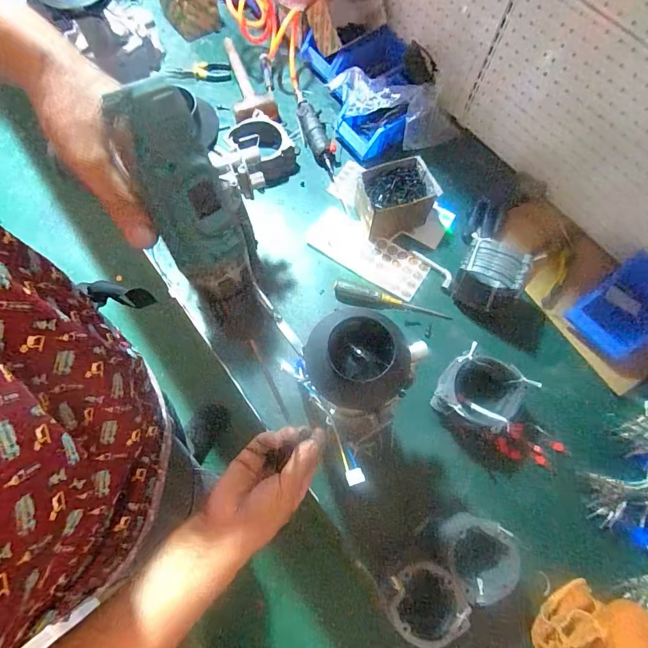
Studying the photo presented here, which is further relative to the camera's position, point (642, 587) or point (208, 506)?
point (642, 587)

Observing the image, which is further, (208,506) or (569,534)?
(569,534)

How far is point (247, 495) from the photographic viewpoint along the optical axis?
392 millimetres

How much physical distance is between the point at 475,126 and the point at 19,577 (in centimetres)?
103.3

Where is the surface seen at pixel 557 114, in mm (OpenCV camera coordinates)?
(444, -399, 759)

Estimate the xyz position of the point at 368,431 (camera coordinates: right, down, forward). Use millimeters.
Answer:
(75, 186, 672)

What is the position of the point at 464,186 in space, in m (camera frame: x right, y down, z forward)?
(0.311, -0.303, 0.877)

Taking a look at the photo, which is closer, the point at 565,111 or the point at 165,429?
the point at 165,429

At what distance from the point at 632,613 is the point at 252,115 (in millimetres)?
1093

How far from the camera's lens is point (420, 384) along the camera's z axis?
27.61 inches

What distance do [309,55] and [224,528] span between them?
105.9 cm

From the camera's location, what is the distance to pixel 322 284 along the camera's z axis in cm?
78.3

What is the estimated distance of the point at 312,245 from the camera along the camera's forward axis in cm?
81.5

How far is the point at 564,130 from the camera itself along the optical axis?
2.505 feet

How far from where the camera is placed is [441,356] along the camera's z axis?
0.726m

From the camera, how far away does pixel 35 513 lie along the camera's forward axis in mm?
212

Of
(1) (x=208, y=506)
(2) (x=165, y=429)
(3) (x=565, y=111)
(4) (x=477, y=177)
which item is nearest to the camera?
(1) (x=208, y=506)

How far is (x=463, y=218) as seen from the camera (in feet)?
2.789

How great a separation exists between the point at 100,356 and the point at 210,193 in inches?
6.26

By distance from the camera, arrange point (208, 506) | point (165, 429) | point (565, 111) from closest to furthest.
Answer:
point (208, 506)
point (165, 429)
point (565, 111)

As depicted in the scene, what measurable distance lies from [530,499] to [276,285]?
590mm

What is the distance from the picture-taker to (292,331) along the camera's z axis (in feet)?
2.441

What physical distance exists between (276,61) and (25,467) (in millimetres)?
1078
